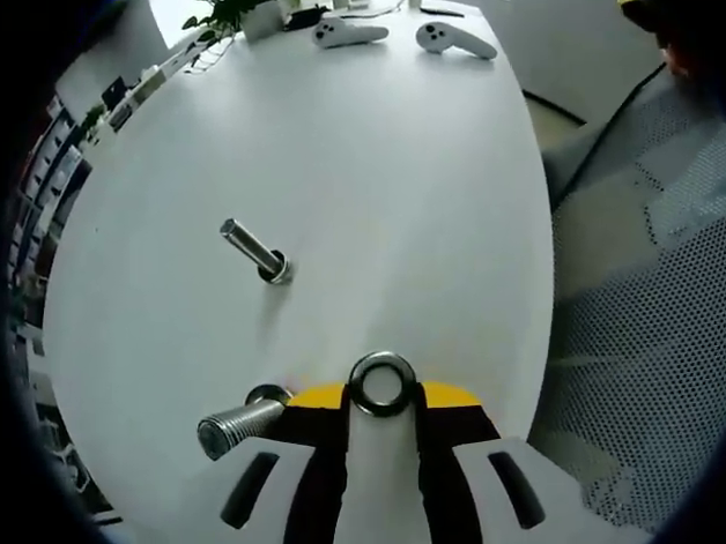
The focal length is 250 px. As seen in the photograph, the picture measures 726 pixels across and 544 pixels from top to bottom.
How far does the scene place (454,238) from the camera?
15.0 centimetres

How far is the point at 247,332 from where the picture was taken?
14.2 cm

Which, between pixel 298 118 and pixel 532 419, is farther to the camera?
pixel 298 118

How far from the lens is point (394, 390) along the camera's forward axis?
0.401 feet

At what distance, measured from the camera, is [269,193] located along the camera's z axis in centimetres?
17.6

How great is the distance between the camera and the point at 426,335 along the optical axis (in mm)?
132

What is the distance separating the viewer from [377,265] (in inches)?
5.84

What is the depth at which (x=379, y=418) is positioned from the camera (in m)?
0.119

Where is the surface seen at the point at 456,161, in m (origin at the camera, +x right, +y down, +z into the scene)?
(0.073, -0.089, 0.171)

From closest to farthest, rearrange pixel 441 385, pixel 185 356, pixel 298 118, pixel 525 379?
pixel 441 385 < pixel 525 379 < pixel 185 356 < pixel 298 118

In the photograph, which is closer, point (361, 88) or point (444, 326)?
point (444, 326)

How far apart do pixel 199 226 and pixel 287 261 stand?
0.107 metres

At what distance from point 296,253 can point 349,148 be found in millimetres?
99

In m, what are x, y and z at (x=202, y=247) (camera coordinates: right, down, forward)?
(-0.131, -0.020, 0.167)

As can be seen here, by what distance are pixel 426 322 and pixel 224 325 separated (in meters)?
0.131

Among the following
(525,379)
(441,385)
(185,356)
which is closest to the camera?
(441,385)

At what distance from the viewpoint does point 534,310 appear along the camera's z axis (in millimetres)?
129

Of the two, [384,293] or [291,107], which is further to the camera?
[291,107]

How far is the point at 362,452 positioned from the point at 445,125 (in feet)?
0.862

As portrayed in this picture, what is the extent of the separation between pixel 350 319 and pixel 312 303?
0.025 meters

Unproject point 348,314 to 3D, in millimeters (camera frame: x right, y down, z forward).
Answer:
(-8, 25, 140)

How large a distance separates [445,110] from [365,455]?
0.293 meters

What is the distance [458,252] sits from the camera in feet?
0.480
